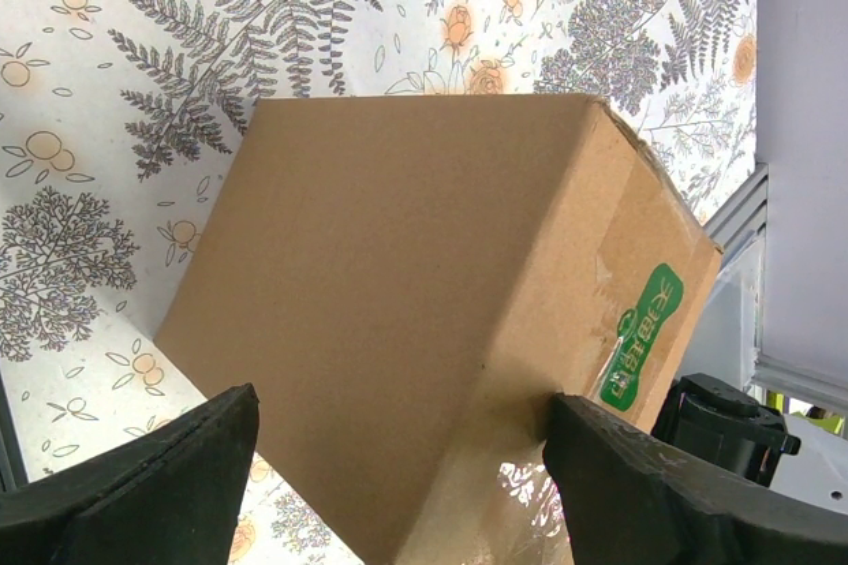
Q1. The box near (454, 265) is fixed in place; which horizontal direction should the green label be shifted to reach it?
A1. left

Q2. From what you can see, is the box near (454, 265) too wide to fit between fingers opened to 0.05 meters?
A2. Yes

